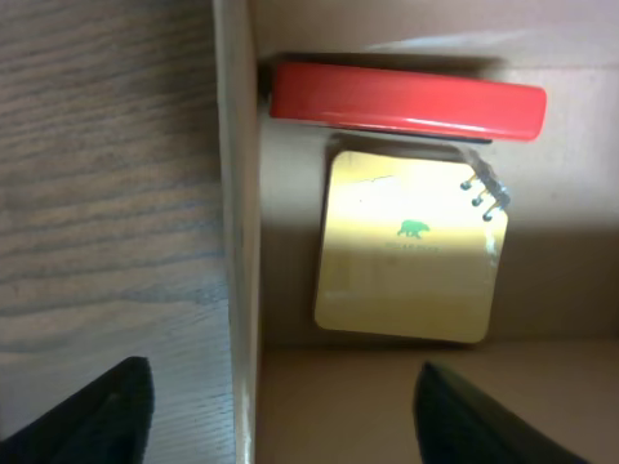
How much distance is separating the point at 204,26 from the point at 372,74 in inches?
3.09

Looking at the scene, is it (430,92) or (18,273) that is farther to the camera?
(18,273)

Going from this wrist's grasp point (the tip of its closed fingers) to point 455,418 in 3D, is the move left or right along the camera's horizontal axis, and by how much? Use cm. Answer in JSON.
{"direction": "right", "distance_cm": 3.4}

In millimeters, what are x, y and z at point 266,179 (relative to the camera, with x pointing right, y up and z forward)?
(-20, 24, 192)

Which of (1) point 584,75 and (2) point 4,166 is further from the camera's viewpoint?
(1) point 584,75

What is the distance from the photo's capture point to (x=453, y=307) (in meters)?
0.20

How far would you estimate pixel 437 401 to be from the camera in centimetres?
8.4

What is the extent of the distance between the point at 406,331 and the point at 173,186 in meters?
0.13

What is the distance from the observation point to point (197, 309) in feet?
0.65

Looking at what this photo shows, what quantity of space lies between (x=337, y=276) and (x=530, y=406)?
92mm

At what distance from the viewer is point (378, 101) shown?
0.535ft

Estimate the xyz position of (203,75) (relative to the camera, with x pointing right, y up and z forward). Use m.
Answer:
(-0.048, 0.070, 0.183)

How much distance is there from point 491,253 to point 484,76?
0.08 m

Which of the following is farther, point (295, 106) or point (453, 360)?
point (453, 360)

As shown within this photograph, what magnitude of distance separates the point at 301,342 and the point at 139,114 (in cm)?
13.0

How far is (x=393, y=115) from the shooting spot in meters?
0.16

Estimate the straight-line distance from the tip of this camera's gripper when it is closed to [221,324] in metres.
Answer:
0.11

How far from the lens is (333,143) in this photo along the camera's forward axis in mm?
192

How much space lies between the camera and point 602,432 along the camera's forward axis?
15.4 centimetres

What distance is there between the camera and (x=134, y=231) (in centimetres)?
19.0

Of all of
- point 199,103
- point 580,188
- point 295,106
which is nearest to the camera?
point 295,106

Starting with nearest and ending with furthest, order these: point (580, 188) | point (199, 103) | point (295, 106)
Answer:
1. point (295, 106)
2. point (199, 103)
3. point (580, 188)

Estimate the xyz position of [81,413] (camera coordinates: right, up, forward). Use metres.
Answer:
(-0.037, -0.029, 0.065)

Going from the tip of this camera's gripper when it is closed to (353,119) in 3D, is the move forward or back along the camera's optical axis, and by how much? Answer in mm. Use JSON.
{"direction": "forward", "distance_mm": 69}

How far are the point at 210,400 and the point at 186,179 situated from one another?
109mm

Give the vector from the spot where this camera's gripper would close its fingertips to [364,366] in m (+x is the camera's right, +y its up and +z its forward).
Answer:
(0.032, -0.028, 0.098)

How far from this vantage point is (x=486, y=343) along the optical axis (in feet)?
0.69
